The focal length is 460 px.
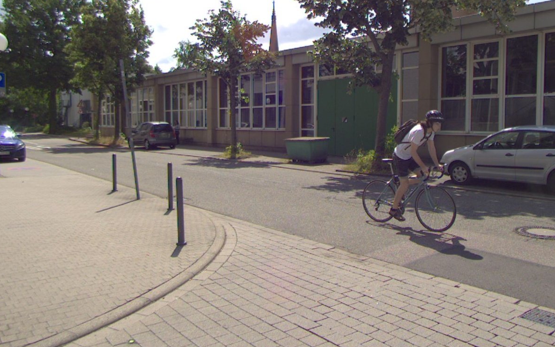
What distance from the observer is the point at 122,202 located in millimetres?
8697

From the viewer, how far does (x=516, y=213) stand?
786 centimetres

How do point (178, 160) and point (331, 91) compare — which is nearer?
point (178, 160)

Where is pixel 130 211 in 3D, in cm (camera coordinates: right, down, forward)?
(-248, 61, 787)

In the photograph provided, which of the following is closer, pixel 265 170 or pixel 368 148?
pixel 368 148

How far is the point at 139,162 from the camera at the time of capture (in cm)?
1700

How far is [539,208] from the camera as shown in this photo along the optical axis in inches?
326

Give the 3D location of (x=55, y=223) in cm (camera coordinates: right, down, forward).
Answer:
(-324, 70, 682)

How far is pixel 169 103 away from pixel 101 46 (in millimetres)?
5820

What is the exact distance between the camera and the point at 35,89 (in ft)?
207

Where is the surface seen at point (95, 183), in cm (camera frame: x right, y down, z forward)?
(-445, 23, 1136)

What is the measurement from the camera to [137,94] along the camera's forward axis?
41413 mm

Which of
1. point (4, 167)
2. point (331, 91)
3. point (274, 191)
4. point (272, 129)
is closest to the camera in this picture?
point (274, 191)

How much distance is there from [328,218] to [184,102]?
2574 cm

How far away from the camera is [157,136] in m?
27.1

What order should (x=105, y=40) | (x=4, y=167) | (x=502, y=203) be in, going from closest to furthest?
(x=502, y=203) → (x=4, y=167) → (x=105, y=40)

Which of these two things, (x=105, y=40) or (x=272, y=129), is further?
(x=105, y=40)

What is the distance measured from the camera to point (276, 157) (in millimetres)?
18830

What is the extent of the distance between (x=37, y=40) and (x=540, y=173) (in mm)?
58734

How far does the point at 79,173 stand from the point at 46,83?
4735 cm

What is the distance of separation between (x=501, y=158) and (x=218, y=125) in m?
19.8

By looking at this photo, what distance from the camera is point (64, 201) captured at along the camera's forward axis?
29.0ft

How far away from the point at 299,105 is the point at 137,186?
41.8 feet
